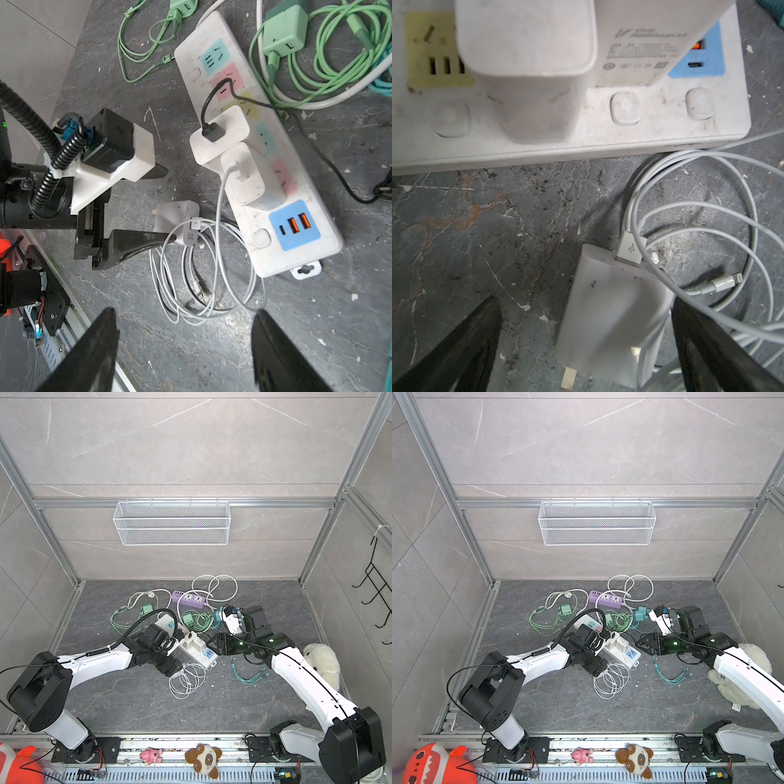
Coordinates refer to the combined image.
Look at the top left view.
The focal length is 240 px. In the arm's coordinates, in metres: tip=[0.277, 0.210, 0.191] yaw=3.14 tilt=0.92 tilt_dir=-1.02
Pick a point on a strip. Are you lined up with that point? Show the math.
Strip: at (284, 260)
Spot straight below the gripper: (286, 279)
Error right in the image ≈ 0.007 m
Error up in the image ≈ 0.017 m
Image right, in the arm's axes = (cos(yaw), sin(yaw)) = (cos(3.14), sin(3.14)) = (-1.000, 0.002)
Image up, in the arm's axes = (-sin(yaw), cos(yaw)) = (-0.002, -1.000)
Move = error right · image right + error up · image up = 0.007 · (-1.000, 0.002) + 0.017 · (-0.002, -1.000) = (-0.007, -0.017) m
Goal = tip + move = (0.277, 0.210) + (-0.007, -0.017) = (0.270, 0.193) m
Distance to move = √((-0.007)² + (-0.017)²) = 0.018 m
Lined up (within 0.02 m)? 0.018 < 0.02, so yes
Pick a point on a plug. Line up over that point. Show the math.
Plug: at (177, 213)
Spot straight below the gripper: (286, 279)
Error right in the image ≈ -0.113 m
Error up in the image ≈ 0.068 m
Image right, in the arm's axes = (cos(yaw), sin(yaw)) = (cos(3.14), sin(3.14)) = (-1.000, 0.002)
Image up, in the arm's axes = (-sin(yaw), cos(yaw)) = (-0.002, -1.000)
Move = error right · image right + error up · image up = -0.113 · (-1.000, 0.002) + 0.068 · (-0.002, -1.000) = (0.113, -0.068) m
Goal = tip + move = (0.277, 0.210) + (0.113, -0.068) = (0.390, 0.142) m
Distance to move = √(0.113² + (-0.068)²) = 0.132 m
Already lined up (within 0.02 m)? 0.132 ≥ 0.02, so no
